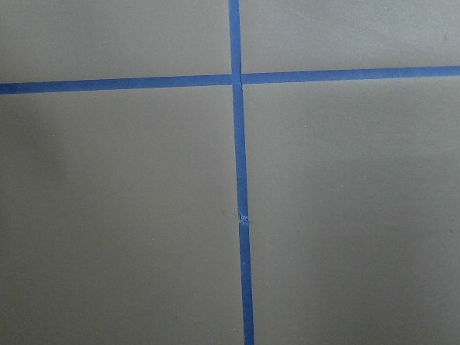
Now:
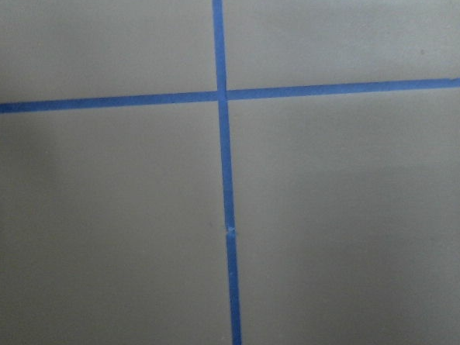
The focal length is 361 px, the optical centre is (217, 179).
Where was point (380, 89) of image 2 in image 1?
[401, 75]
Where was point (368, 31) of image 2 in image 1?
[390, 14]
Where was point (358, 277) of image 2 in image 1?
[374, 269]
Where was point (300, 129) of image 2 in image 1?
[317, 115]
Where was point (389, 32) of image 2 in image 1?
[411, 15]
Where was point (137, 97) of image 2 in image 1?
[148, 79]
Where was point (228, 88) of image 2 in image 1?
[243, 72]
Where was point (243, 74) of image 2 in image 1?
[259, 57]
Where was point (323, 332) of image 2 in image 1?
[336, 326]
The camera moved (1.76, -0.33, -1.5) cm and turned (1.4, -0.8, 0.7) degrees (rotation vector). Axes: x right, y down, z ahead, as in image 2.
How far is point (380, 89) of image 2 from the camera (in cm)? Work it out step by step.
Match in image 1: (401, 75)
Lens distortion: small
Without the rotation = (401, 75) rotated by (-1.4, 0.8, -0.7) degrees = (405, 82)
Parallax in x = 405 − 380 = 25 px
Pixels from centre = 405 − 217 = 188 px
Depth = (focal length × move right − pixels from centre × move ahead) ÷ parallax = (361 × 1.76 − 188 × (-1.5)) ÷ 25 = (635.36 − (-282)) ÷ 25 = 917.36 ÷ 25 = 36.7 cm
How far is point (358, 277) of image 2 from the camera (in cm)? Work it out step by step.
Match in image 1: (374, 269)
Lens distortion: small
Without the rotation = (374, 269) rotated by (-1.4, 0.8, -0.7) degrees = (382, 277)
Parallax in x = 382 − 358 = 24 px
Pixels from centre = 382 − 217 = 165 px
Depth = (focal length × move right − pixels from centre × move ahead) ÷ parallax = (361 × 1.76 − 165 × (-1.5)) ÷ 24 = (635.36 − (-247.5)) ÷ 24 = 882.86 ÷ 24 = 36.8 cm
